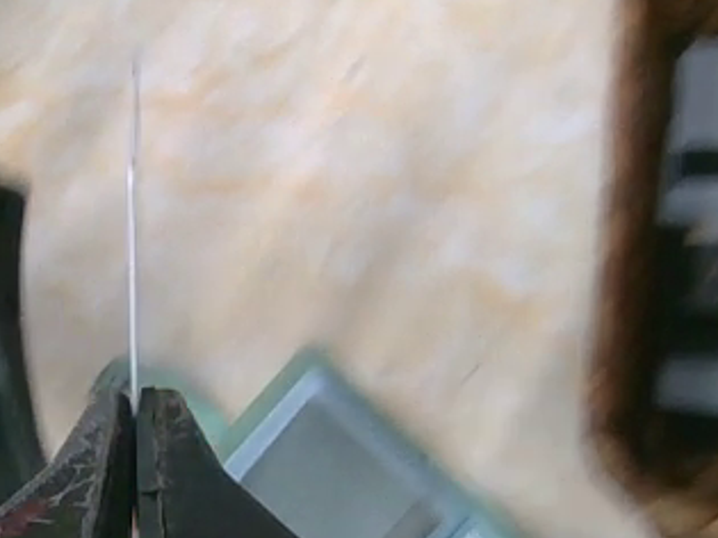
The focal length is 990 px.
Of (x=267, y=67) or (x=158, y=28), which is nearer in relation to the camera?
(x=267, y=67)

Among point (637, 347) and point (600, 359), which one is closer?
point (600, 359)

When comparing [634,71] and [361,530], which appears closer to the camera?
[634,71]

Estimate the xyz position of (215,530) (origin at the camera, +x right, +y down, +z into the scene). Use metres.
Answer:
(-0.013, 0.024, 0.089)

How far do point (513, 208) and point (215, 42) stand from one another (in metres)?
0.151

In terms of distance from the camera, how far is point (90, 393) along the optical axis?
1.233ft

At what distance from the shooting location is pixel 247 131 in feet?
1.270

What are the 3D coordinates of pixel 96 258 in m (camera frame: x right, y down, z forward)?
(-0.109, -0.004, 0.398)

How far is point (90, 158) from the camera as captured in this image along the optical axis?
41.7cm

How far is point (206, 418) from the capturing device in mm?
354

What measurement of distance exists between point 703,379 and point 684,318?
1.8 cm

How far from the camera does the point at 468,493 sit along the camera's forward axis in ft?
1.016

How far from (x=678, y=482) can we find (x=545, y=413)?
0.132ft

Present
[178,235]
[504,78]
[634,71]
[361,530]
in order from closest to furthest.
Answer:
1. [634,71]
2. [361,530]
3. [504,78]
4. [178,235]

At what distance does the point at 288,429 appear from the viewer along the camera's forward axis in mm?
328

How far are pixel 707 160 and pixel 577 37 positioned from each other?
0.211 feet

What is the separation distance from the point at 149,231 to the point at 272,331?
2.93 inches

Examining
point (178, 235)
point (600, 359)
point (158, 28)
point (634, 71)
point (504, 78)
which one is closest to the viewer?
point (600, 359)

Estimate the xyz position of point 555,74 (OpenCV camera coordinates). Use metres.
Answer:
(0.063, -0.065, 0.344)

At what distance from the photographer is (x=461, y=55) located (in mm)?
360

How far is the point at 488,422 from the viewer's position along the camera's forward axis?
1.034 ft

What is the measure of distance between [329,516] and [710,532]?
133 mm

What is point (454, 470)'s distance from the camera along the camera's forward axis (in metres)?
0.315
